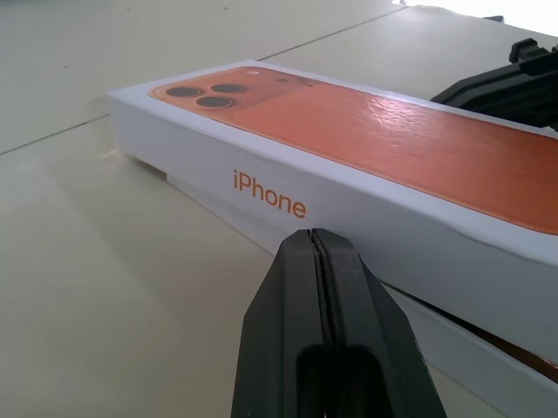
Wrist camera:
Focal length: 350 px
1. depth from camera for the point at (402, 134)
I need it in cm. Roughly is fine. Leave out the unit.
12
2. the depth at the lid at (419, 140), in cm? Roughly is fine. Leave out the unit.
12
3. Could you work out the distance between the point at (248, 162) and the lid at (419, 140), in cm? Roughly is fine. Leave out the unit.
6
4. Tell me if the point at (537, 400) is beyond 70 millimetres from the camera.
yes
